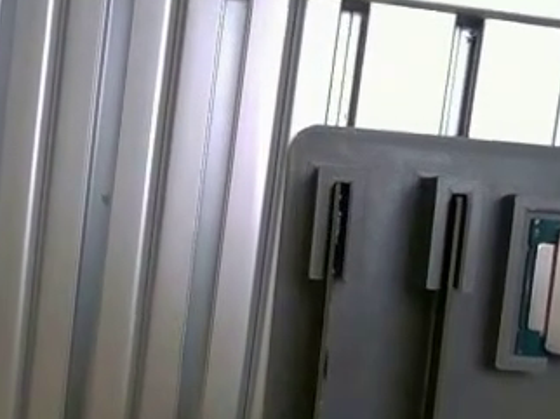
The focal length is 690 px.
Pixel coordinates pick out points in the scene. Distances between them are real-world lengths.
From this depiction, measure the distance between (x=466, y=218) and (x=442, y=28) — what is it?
7.3 centimetres

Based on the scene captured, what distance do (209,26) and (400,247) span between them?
0.10 meters

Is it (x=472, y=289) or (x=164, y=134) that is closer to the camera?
(x=472, y=289)

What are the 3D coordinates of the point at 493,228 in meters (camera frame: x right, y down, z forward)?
(0.072, 0.007, 0.233)

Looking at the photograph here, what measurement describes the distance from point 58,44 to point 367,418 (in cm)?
17.1

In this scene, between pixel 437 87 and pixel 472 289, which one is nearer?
pixel 472 289

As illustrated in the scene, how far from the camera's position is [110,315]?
242mm

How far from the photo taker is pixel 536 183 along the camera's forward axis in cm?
23.5

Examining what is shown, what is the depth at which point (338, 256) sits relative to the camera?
8.67 inches

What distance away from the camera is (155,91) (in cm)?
24.4

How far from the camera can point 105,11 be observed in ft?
0.80

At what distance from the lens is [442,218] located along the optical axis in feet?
0.70

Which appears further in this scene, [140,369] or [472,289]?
[140,369]

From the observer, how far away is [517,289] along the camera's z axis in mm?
224

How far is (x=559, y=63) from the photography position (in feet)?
0.81

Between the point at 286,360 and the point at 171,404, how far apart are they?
0.148ft

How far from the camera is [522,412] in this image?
233 millimetres

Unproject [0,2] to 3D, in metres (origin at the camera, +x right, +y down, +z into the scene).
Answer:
(-0.099, -0.073, 0.246)

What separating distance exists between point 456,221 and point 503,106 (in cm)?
6.0

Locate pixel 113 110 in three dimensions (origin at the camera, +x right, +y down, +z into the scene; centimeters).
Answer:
(-5.9, -3.5, 24.5)

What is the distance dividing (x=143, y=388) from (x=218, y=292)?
44mm
